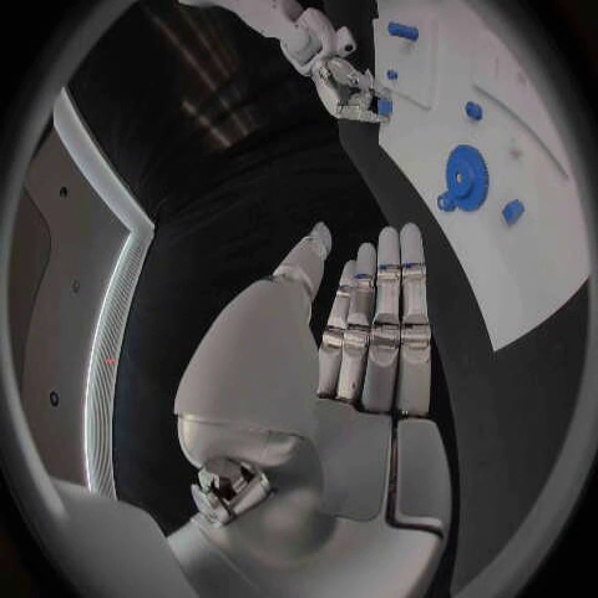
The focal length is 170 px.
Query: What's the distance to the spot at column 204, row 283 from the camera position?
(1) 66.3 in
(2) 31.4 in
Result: (2)
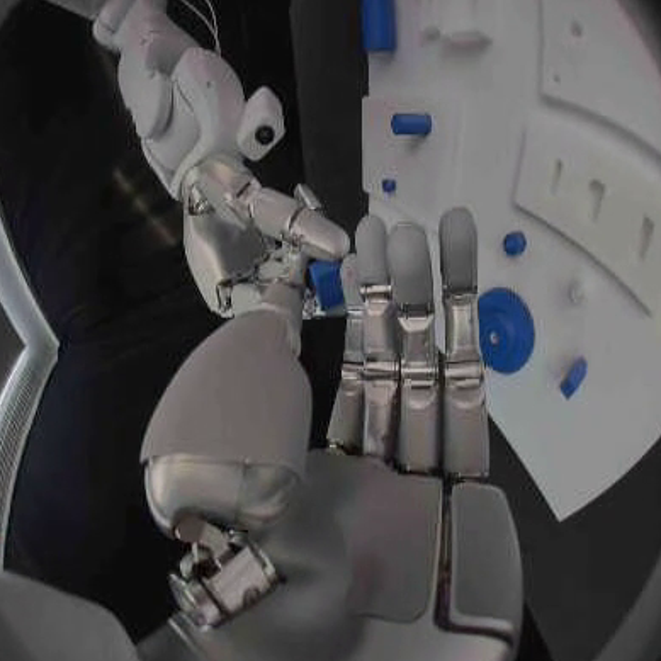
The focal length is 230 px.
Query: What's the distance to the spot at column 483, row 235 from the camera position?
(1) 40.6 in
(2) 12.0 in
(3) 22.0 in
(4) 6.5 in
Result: (4)
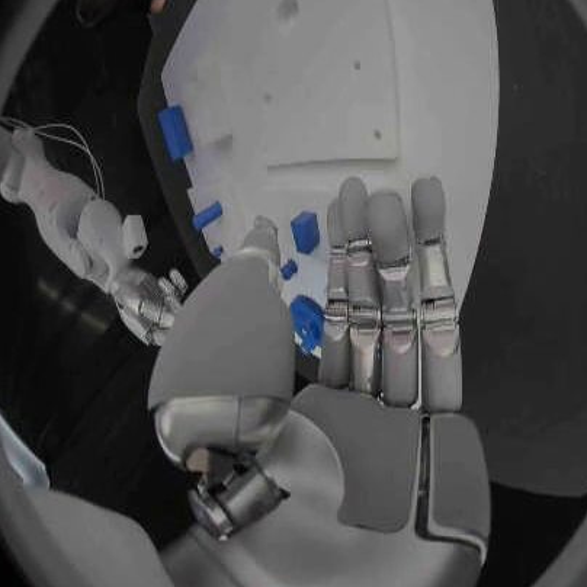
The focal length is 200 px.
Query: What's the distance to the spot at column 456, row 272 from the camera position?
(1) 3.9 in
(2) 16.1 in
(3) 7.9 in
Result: (1)
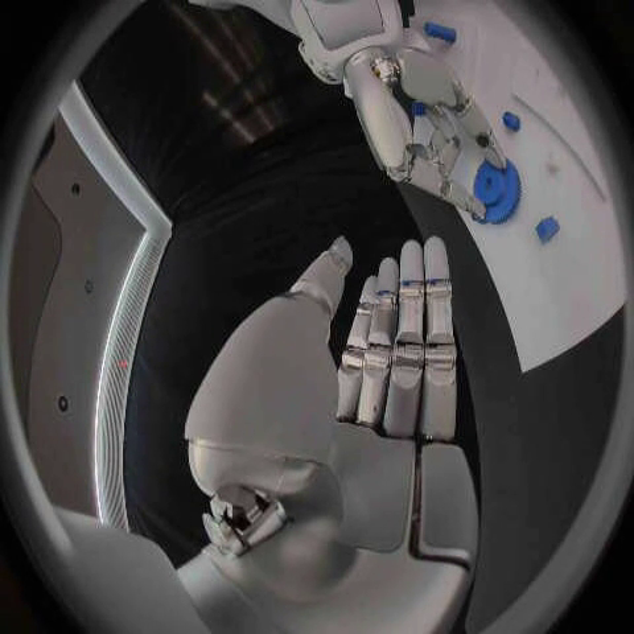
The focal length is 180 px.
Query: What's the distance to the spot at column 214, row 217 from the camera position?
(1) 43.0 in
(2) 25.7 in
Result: (1)
